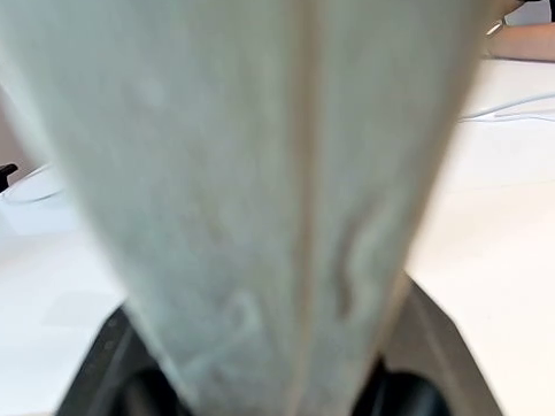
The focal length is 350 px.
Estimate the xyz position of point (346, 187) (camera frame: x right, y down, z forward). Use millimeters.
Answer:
(9, -3, 48)

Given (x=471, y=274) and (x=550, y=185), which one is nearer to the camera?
(x=471, y=274)

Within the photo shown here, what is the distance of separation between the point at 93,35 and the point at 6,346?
1.357 ft

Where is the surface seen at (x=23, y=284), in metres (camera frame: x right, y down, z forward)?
(-0.315, 0.095, 0.423)

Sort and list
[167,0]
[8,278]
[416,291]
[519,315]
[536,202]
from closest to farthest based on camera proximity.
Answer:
1. [167,0]
2. [416,291]
3. [519,315]
4. [536,202]
5. [8,278]

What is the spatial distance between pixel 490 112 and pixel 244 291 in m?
0.603

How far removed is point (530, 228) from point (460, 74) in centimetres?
34.3

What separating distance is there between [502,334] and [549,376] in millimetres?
34

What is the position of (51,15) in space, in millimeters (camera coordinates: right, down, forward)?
(-27, -23, 41)

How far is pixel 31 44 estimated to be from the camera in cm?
4.2

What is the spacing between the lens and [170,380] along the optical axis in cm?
6.2

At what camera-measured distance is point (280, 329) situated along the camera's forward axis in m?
0.058

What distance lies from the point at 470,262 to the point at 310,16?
0.311m

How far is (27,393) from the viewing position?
0.281m

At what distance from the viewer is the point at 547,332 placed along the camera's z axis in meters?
0.234

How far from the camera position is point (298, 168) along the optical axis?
0.047 m

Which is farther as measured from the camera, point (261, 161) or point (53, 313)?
point (53, 313)

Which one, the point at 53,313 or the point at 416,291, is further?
the point at 53,313

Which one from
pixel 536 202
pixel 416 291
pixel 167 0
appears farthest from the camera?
pixel 536 202

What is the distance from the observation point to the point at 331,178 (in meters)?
0.047

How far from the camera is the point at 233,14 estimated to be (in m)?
0.040

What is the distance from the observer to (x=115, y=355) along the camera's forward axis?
0.059 m
